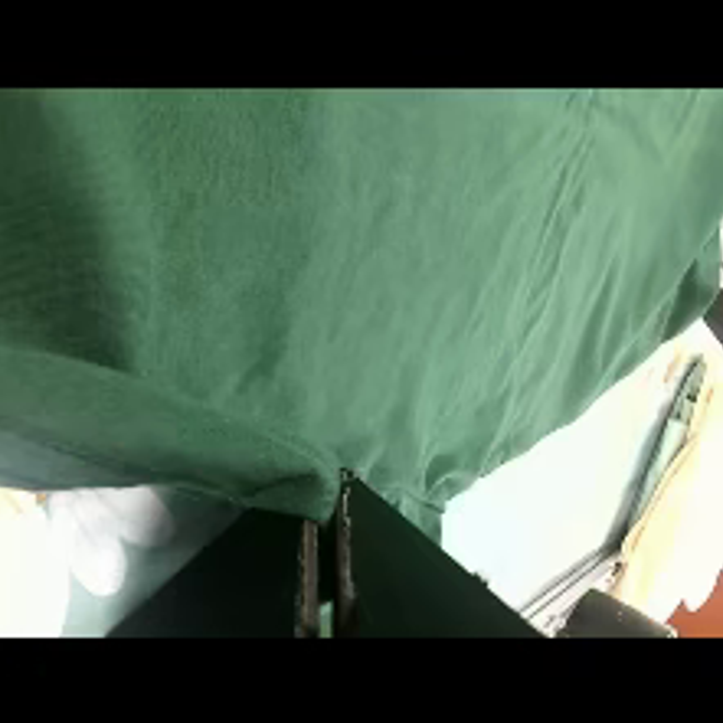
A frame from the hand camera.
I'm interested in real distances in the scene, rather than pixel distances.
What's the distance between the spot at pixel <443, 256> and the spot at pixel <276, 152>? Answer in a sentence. The distance is about 103 millimeters.
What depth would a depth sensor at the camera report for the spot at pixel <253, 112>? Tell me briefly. Roughly 186 millimeters from the viewpoint.
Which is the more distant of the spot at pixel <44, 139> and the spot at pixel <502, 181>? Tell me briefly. Probably the spot at pixel <502, 181>.
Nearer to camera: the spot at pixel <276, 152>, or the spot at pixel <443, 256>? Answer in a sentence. Pretty sure it's the spot at pixel <276, 152>.
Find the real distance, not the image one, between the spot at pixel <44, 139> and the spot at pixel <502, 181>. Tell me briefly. Looks like 193 millimeters.
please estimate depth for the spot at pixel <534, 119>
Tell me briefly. About 304 millimeters.
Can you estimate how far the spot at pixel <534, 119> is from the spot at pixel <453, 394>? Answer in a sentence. The distance is about 113 millimeters.
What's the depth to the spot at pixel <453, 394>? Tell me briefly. Somewhere near 332 millimeters.
